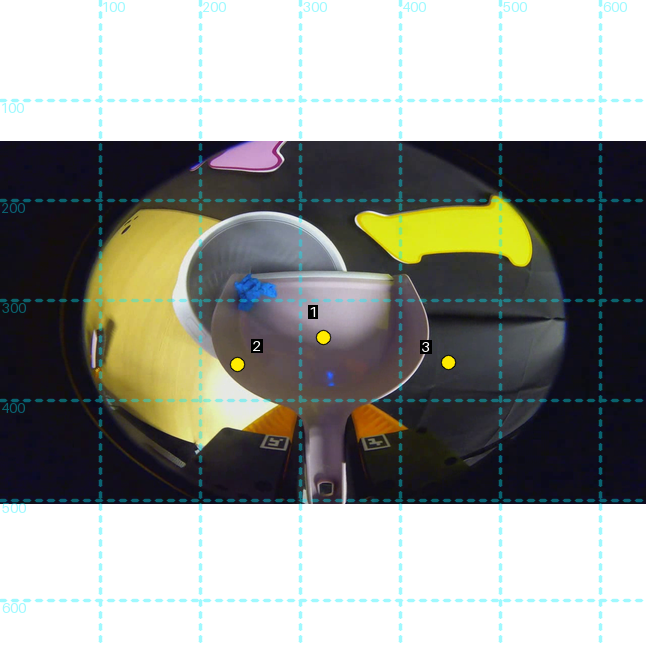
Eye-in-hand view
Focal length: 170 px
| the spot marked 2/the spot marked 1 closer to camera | The spot marked 2 |
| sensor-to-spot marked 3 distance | 0.426 m |
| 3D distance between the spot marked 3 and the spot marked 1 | 0.520 m |
